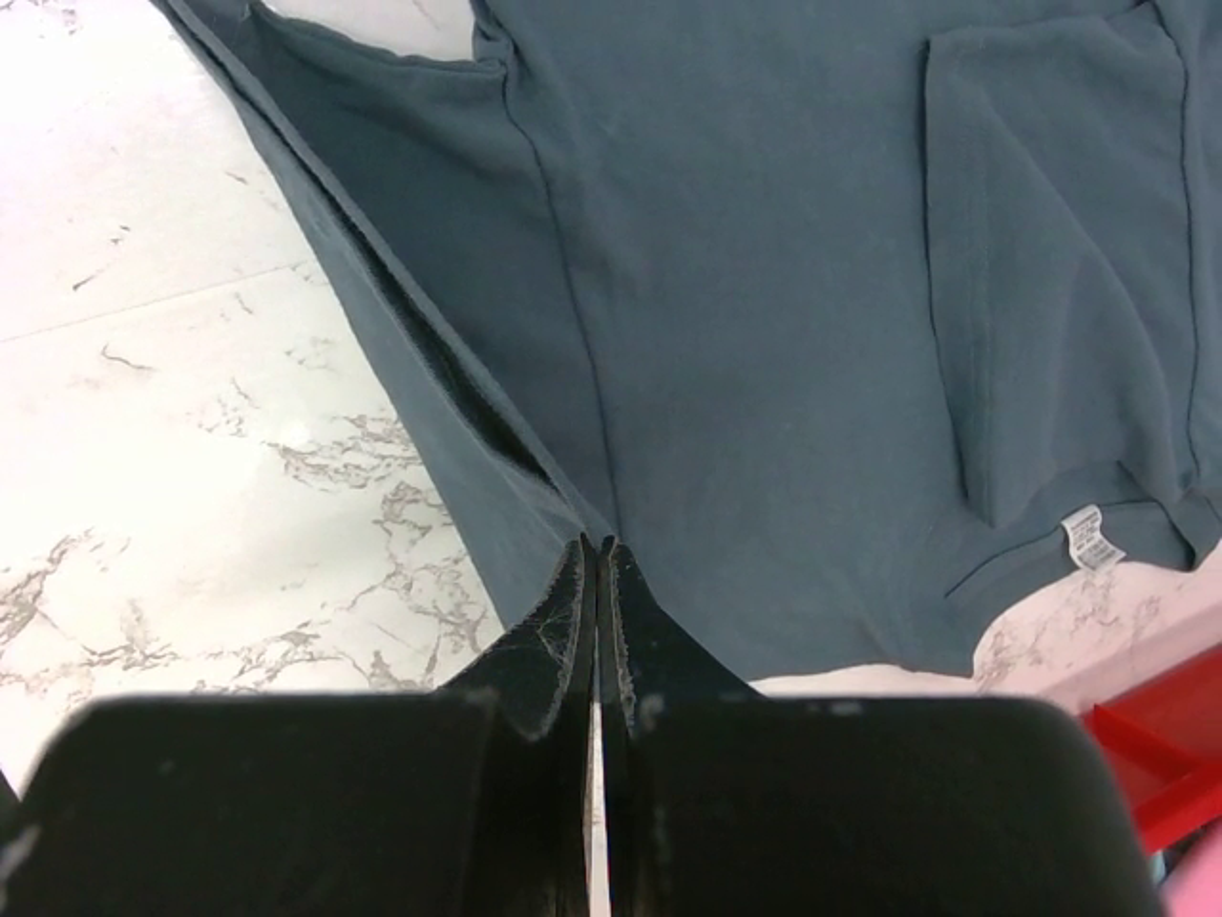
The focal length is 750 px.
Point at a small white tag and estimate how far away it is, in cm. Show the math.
Position in the image: (1093, 553)
Opposite edges: (1075, 514), (1105, 568)
Apparent size = √((1105 − 1075)² + (568 − 514)²) = 62 px
True size ≈ 2.8 cm
Depth = focal length × true size ÷ apparent size = 750 × 2.8 ÷ 62 = 33.9 cm
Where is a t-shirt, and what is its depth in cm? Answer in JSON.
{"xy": [816, 300], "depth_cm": 27.6}
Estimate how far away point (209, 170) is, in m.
0.207
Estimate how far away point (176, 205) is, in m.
0.206
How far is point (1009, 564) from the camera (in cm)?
34.0
